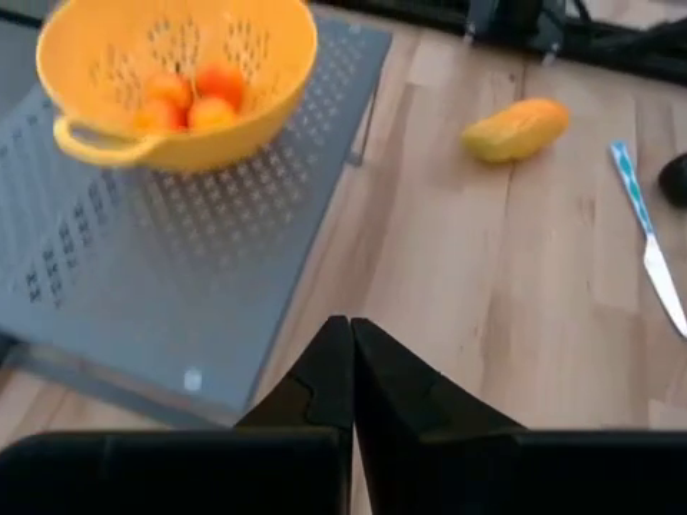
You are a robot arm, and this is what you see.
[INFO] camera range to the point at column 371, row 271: 0.440 meters
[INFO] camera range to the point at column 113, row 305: 0.235 meters
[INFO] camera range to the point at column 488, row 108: 0.569 meters
